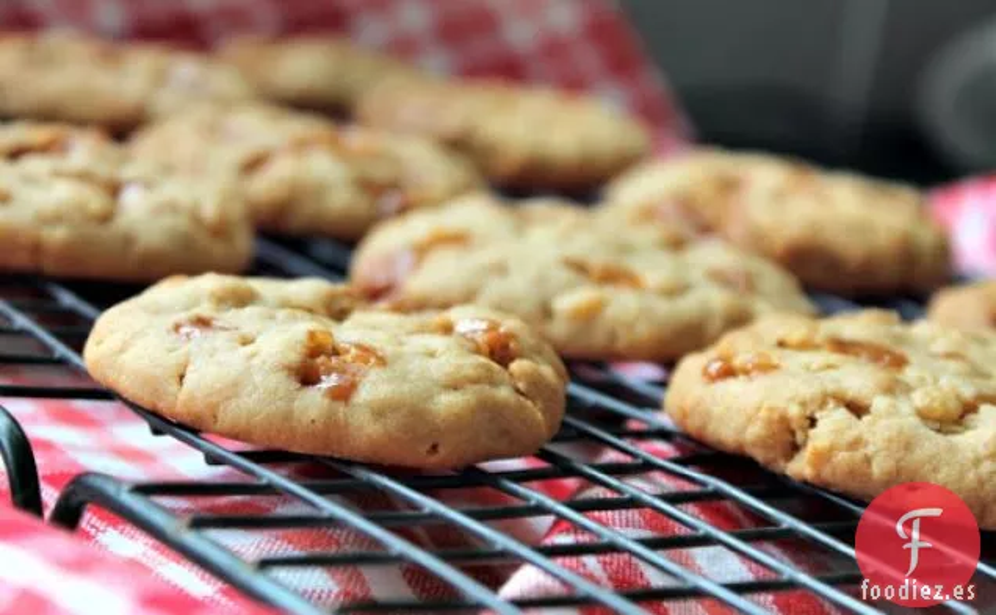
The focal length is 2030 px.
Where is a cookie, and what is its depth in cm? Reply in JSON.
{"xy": [329, 370], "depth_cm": 28.7}
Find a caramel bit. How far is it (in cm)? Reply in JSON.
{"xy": [868, 352], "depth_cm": 31.8}
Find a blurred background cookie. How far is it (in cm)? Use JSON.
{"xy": [573, 279], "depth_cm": 35.3}
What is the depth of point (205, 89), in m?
0.470
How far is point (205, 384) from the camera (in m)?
0.282
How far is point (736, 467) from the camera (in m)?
0.310
